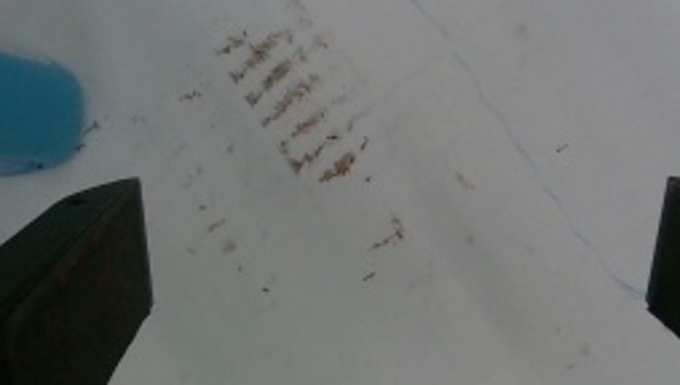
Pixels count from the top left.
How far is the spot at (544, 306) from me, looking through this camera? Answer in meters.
0.221 m or so.
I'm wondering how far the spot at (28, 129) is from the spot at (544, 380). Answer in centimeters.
The distance is about 20.9 cm.
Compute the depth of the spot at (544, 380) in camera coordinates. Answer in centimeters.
I'd say 22.1 cm.
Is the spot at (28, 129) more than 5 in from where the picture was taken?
yes
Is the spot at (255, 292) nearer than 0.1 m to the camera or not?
no
